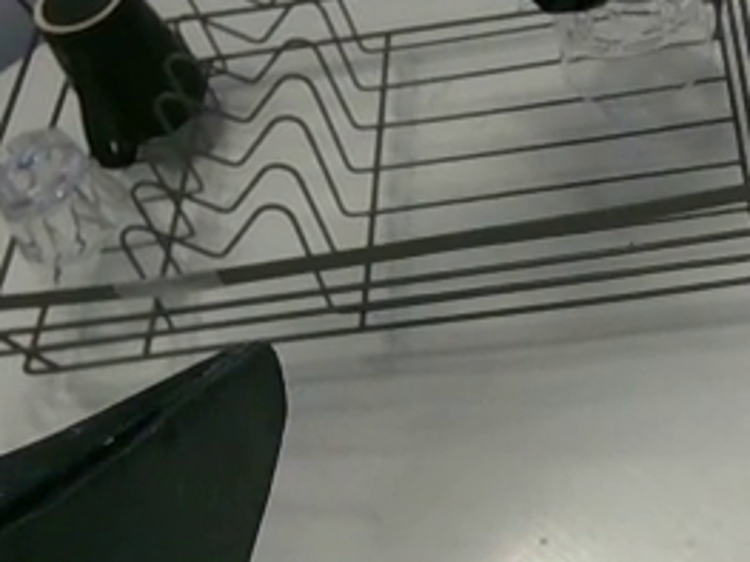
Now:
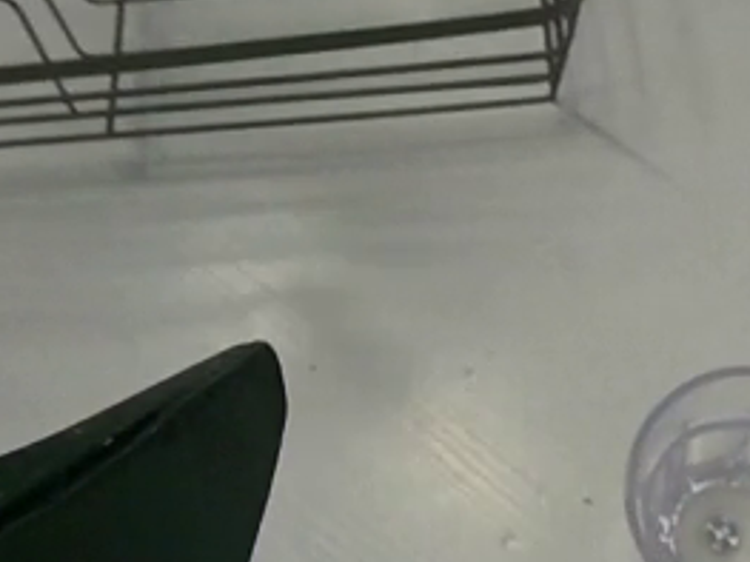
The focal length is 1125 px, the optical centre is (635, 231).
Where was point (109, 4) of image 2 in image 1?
[363, 216]
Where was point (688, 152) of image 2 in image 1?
out of view
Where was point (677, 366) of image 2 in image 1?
out of view
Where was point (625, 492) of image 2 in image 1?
out of view
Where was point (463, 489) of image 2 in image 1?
out of view
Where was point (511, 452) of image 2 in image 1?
out of view
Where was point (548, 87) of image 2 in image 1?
out of view
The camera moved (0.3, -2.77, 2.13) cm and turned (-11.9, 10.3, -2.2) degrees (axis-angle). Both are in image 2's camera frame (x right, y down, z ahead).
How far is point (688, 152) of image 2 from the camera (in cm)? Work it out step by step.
Same point in image 1: out of view, so can't triangulate
Estimated depth ≈ 51.2 cm
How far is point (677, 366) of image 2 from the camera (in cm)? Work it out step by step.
Same point in image 1: out of view, so can't triangulate
Estimated depth ≈ 46.9 cm
